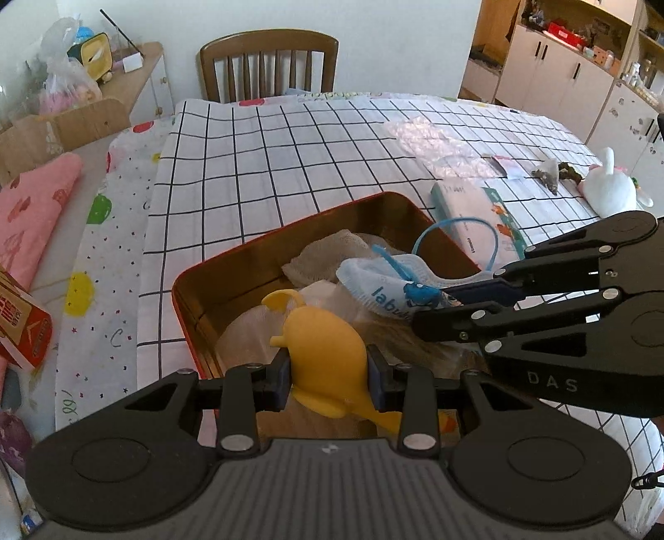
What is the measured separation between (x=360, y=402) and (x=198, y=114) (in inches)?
17.13

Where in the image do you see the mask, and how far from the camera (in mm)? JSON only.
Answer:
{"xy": [386, 287], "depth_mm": 167}

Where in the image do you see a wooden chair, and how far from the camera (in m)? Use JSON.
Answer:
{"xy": [269, 41], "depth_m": 0.781}

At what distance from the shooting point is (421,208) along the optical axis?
0.319 m

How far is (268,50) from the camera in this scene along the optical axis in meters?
0.806

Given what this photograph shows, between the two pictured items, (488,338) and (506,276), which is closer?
(488,338)

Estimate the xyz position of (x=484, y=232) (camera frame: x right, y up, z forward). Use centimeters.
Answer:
(15.0, 4.3, 27.3)

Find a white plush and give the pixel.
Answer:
[610,187]

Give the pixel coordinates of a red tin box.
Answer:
(183, 299)

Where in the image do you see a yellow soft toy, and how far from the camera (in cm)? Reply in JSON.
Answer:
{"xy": [328, 353], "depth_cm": 13.1}

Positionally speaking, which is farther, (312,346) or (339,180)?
(339,180)

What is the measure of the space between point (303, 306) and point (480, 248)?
18.9 centimetres

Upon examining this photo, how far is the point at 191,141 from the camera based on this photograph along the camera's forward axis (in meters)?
0.352

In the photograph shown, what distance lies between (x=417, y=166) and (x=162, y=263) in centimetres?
31.3

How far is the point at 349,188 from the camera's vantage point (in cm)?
32.7

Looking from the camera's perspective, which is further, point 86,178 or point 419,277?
point 86,178

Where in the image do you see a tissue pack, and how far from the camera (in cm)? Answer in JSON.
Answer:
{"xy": [479, 212], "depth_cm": 28.9}

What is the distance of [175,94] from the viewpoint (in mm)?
881

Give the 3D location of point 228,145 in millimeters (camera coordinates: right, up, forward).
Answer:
(-131, 170, 363)

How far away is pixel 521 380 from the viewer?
0.088 m

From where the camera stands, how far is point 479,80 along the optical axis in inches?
88.95

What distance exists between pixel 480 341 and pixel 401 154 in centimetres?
31.8

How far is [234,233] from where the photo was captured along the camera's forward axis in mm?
281
